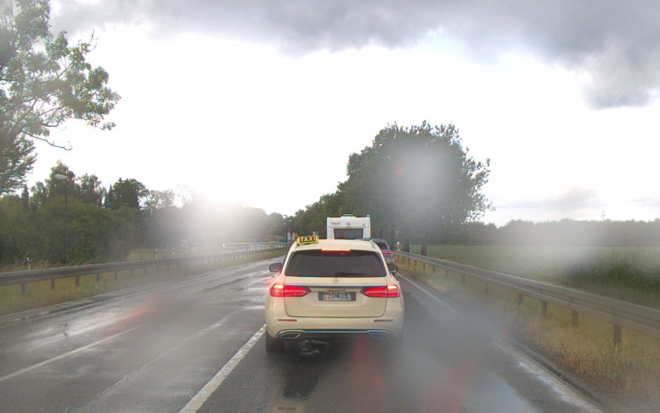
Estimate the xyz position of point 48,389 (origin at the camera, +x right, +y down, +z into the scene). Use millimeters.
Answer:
(-2916, 1807, 8330)

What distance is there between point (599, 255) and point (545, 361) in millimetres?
26492

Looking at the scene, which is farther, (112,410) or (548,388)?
(548,388)

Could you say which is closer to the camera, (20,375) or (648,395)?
(648,395)

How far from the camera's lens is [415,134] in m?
65.8

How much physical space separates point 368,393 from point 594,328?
18.0 ft

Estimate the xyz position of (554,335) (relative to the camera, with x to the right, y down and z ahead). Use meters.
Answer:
(3.25, 1.78, 11.20)

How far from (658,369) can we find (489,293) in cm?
1131

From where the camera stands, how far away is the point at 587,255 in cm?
3775

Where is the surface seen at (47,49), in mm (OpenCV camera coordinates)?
(-9522, -5036, 27526)

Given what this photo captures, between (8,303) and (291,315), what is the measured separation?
1147 centimetres

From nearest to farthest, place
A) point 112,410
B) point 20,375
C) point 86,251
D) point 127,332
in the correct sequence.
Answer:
point 112,410 → point 20,375 → point 127,332 → point 86,251

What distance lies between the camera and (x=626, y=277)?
101ft

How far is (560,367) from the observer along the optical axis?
9.13 m

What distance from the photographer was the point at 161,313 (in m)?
16.6

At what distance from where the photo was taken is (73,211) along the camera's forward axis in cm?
6208

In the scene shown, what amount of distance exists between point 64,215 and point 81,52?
3156 centimetres

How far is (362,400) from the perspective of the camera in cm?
942

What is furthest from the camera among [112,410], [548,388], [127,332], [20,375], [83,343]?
[127,332]

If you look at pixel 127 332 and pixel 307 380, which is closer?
pixel 307 380

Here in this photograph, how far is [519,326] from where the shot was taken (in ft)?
43.0

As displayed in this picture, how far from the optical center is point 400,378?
880 cm

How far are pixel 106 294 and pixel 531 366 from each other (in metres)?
16.8
